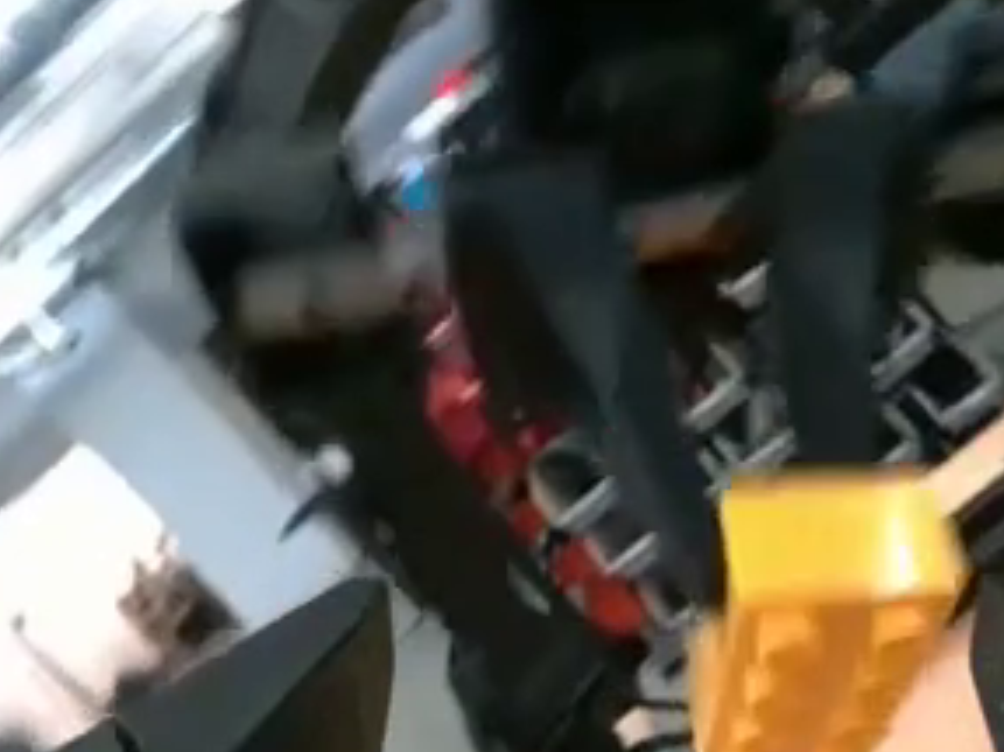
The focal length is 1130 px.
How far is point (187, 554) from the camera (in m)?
4.794
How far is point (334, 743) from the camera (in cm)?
8.7
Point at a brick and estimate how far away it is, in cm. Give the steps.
Position in the image: (823, 620)
Opposite edges: (697, 627), (946, 627)
Apparent span = 946 - 697 = 249 px
True span: about 3.5 cm
Depth = focal length * true span / apparent span = 1130 * 3.5 / 249 = 15.9 cm
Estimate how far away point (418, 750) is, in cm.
364.6
